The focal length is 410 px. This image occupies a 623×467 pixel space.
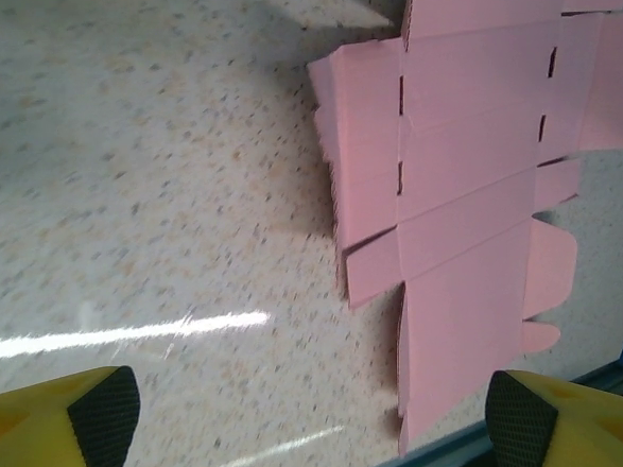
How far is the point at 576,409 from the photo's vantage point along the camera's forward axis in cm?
7.0

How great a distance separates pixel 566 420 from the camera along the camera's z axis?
66mm

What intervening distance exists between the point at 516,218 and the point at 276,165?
21.7 centimetres

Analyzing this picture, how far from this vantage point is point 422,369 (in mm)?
302

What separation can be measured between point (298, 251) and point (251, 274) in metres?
0.028

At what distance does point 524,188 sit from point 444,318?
0.118 metres

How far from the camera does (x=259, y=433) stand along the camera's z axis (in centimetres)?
22.8

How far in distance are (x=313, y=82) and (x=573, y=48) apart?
234mm

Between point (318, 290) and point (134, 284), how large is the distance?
0.316 ft

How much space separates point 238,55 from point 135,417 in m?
0.137

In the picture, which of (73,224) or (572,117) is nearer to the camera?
(73,224)

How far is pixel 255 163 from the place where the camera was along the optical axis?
18.4cm

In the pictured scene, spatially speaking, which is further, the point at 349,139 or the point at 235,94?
the point at 349,139

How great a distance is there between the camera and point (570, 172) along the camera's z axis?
34.8cm

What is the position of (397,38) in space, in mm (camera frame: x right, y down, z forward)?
(43, -98, 208)

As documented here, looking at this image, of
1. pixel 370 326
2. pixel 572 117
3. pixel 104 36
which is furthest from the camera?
pixel 572 117

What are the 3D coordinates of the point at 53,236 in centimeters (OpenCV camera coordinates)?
(-9.3, 0.1, 14.7)

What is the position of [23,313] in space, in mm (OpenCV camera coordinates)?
(-105, 29, 147)

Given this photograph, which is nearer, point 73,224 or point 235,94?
point 73,224

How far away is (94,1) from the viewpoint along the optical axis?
0.136 metres

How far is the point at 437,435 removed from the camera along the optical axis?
13.39 inches

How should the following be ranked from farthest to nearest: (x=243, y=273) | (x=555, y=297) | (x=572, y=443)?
1. (x=555, y=297)
2. (x=243, y=273)
3. (x=572, y=443)

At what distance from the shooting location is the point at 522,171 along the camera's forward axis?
30.9cm
